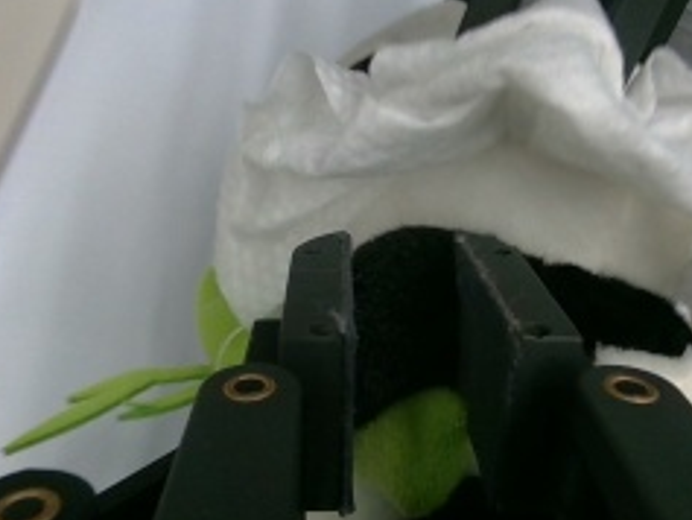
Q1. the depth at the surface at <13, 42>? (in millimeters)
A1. Its depth is about 238 millimeters.

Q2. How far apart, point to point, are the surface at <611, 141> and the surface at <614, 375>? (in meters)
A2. Looks like 0.046 meters.

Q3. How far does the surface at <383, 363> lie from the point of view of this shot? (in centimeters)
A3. Approximately 10.4 centimeters.

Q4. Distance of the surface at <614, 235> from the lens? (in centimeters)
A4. It's 12.0 centimeters away.

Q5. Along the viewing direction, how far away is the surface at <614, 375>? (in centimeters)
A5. Somewhere near 7.4 centimeters.

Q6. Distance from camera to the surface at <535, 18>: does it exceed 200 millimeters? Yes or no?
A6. no

